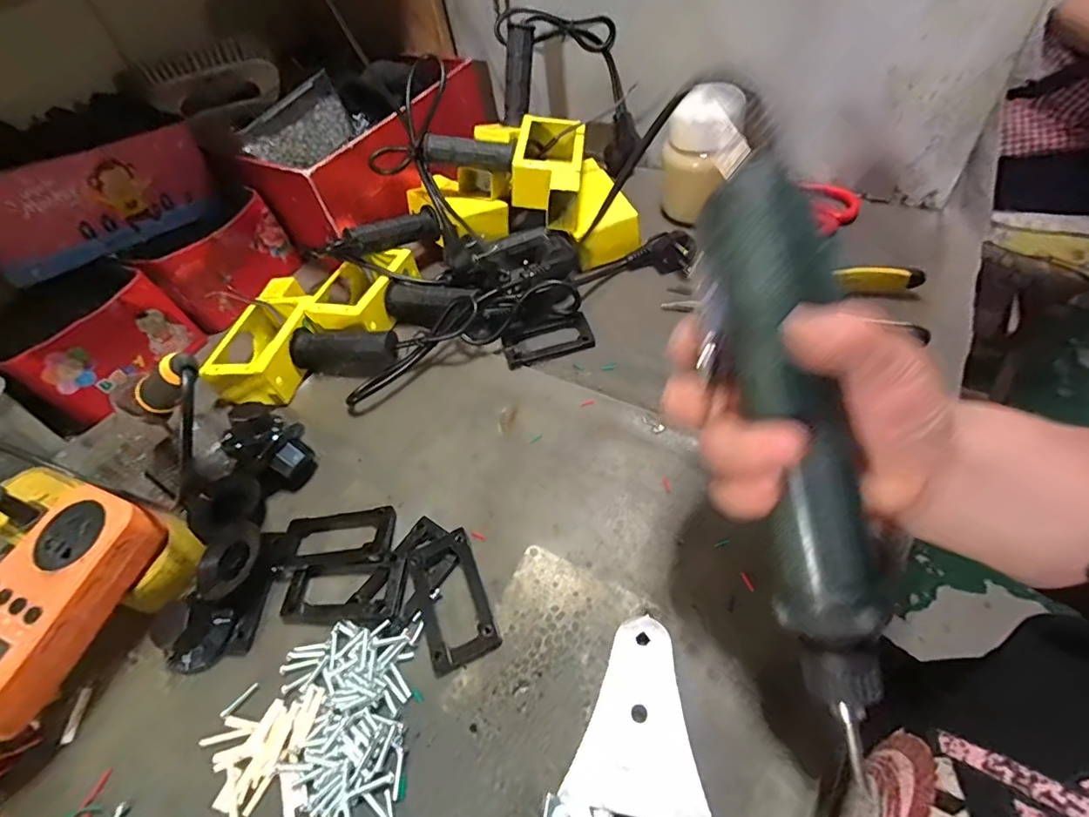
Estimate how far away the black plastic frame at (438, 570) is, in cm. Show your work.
Opposite edges: (418, 520), (466, 665)
Actual size ≈ 9.1 cm
Apparent size = √((466 - 418)² + (665 - 520)²) = 153 px
Focal length ≈ 520 px
Depth = focal length · actual size / apparent size = 520 · 9.1 / 153 = 30.9 cm
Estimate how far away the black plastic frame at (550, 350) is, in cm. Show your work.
Opposite edges: (503, 353), (590, 327)
Actual size ≈ 7.8 cm
Apparent size = √((590 - 503)² + (353 - 327)²) = 91 px
Depth = focal length · actual size / apparent size = 520 · 7.8 / 91 = 44.6 cm
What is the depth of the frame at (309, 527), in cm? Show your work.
Opposite edges: (269, 551), (394, 533)
Actual size ≈ 8.5 cm
Apparent size = √((394 - 269)² + (551 - 533)²) = 126 px
Depth = focal length · actual size / apparent size = 520 · 8.5 / 126 = 35.1 cm
